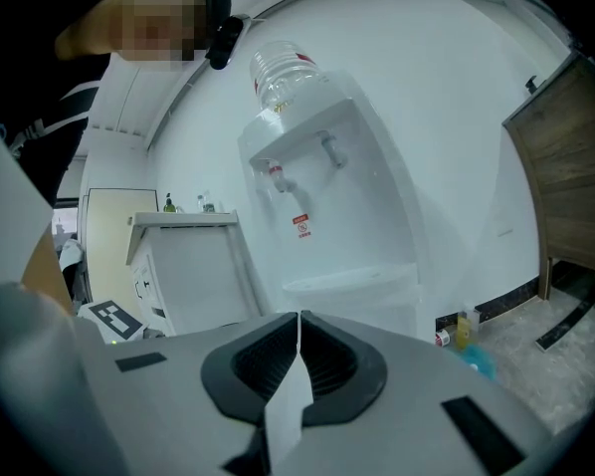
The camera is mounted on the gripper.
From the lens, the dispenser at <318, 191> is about 27.1 centimetres away.
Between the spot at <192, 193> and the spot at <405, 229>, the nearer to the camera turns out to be the spot at <405, 229>.
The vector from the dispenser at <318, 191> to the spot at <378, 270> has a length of 17.2 centimetres.
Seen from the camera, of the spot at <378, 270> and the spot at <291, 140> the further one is the spot at <291, 140>.
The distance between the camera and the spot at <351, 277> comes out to 23.3 centimetres.
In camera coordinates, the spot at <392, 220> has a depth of 21.1 centimetres.
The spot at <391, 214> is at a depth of 21.0 centimetres.
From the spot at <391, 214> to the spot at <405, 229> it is 3.3 centimetres.
